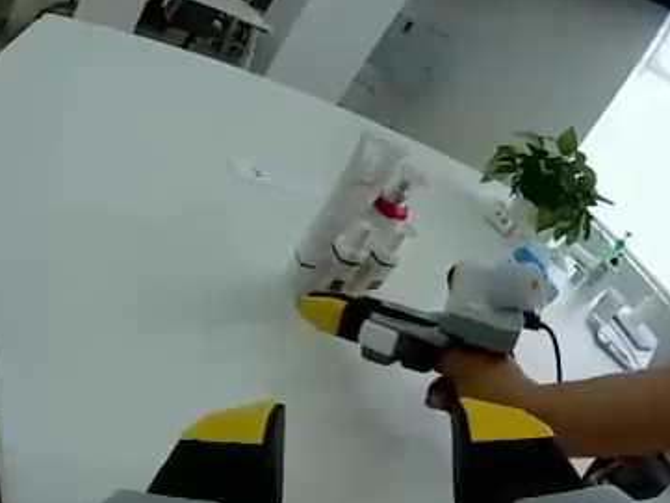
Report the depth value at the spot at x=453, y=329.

~0.3 m

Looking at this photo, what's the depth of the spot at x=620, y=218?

~2.0 m

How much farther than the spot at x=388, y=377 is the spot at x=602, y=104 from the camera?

~1.6 m

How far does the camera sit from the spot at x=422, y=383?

~0.4 m

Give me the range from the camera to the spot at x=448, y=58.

~2.9 m

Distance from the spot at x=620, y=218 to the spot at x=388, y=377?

~2.3 m

